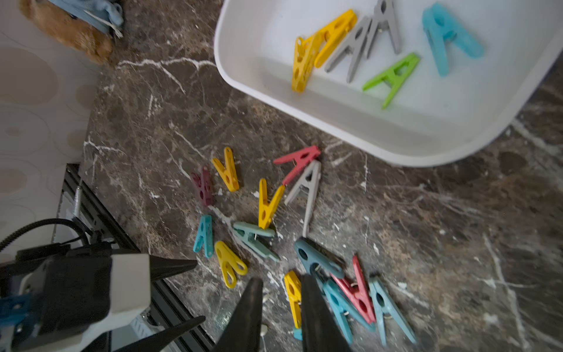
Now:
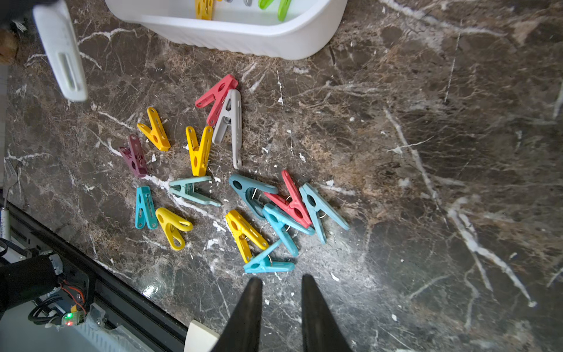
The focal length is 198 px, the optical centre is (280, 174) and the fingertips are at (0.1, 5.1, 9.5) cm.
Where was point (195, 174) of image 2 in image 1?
[260, 226]
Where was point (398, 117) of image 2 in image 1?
[499, 250]
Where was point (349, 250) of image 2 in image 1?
out of view
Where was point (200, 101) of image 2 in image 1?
[279, 160]
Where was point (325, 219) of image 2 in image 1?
[389, 319]
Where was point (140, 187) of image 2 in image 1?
[204, 215]
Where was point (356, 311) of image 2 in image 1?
out of view
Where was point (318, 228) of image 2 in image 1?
[382, 330]
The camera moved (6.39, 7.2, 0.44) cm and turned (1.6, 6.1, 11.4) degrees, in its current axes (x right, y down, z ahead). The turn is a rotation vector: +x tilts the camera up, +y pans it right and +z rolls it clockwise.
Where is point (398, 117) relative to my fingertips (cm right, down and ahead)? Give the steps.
Match in image 1: (499, 250)
Lens distortion: small, but non-square pixels can throw off triangulation
Estimated depth ≈ 16.9 cm
Right of the camera ≈ 10.1 cm
Down from the camera ≈ -4.6 cm
From the fingertips = (right, down, depth) − fingertips = (10.1, -4.6, 16.9) − (0.1, 5.1, 9.5) = (10.0, -9.7, 7.4) cm
Between the fingers? no
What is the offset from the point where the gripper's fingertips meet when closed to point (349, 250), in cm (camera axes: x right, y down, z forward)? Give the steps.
Match in image 1: out of view, so can't triangulate
Estimated depth ≈ 18.7 cm
Right of the camera ≈ 6.6 cm
Down from the camera ≈ 6.7 cm
From the fingertips = (right, down, depth) − fingertips = (6.6, 6.7, 18.7) − (0.1, 5.1, 9.5) = (6.5, 1.6, 9.2) cm
Between the fingers? no
